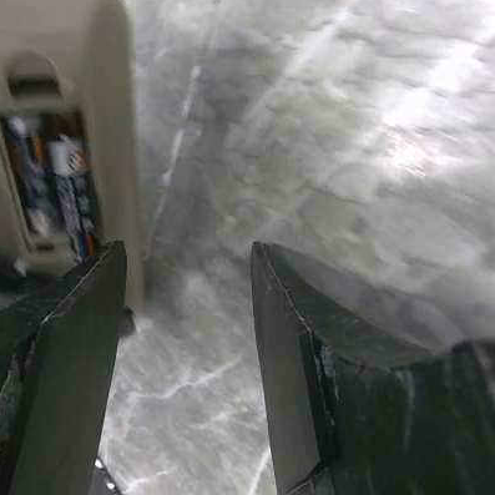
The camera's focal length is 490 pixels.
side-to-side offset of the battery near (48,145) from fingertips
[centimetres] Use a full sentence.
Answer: The left-right offset of the battery near (48,145) with respect to the end effector is 3.6 centimetres left.
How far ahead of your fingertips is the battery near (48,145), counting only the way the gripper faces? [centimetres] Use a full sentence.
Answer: The approach depth from the fingertips to the battery near (48,145) is about 1.1 centimetres.
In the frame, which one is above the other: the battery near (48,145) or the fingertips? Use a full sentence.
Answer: The battery near (48,145) appears above the fingertips in the frame.
